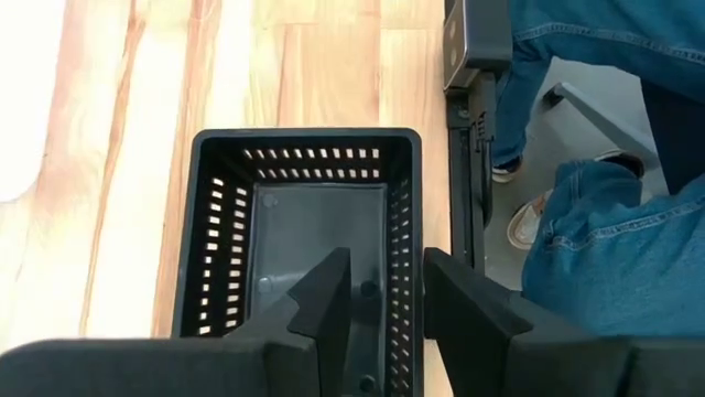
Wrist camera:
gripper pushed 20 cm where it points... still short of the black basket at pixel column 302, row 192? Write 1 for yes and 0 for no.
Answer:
0
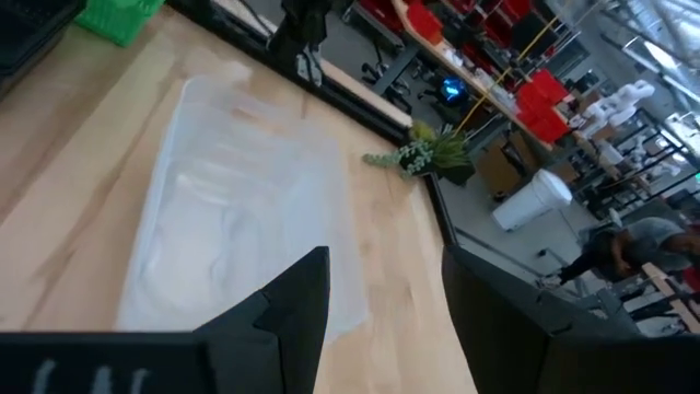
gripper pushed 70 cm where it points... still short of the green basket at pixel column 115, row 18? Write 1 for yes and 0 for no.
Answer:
0
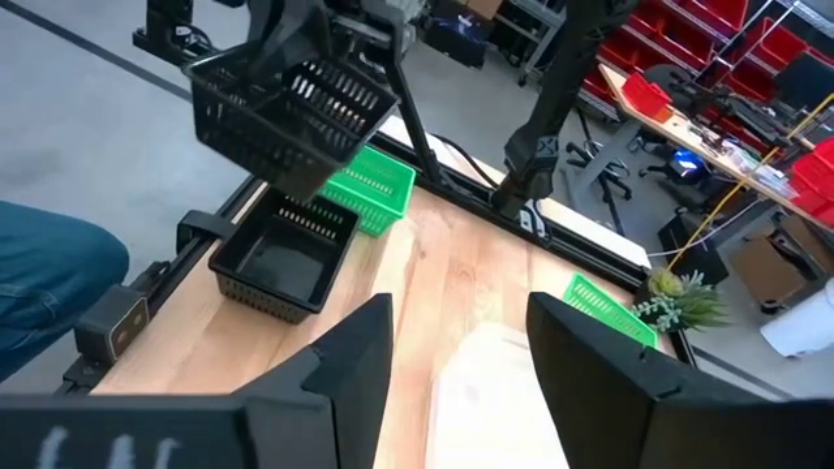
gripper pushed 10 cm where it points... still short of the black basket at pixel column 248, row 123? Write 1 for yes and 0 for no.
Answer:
1
